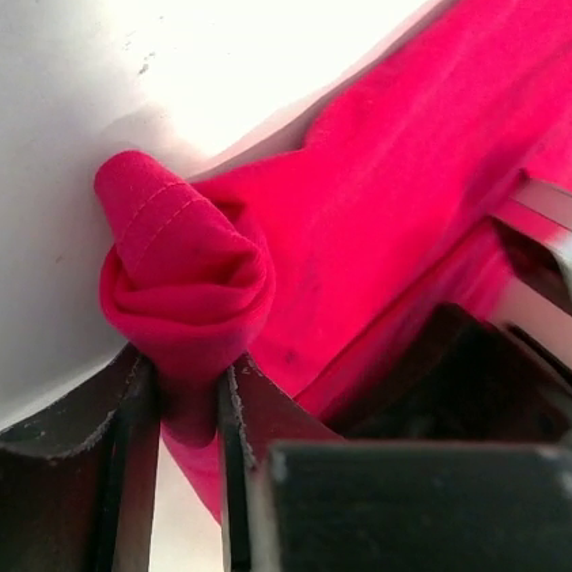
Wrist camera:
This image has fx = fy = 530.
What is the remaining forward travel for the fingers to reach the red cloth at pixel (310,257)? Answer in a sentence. The forward offset of the red cloth at pixel (310,257) from the gripper's fingertips along the tool axis is 0.030 metres.
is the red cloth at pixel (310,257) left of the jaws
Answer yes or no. No.
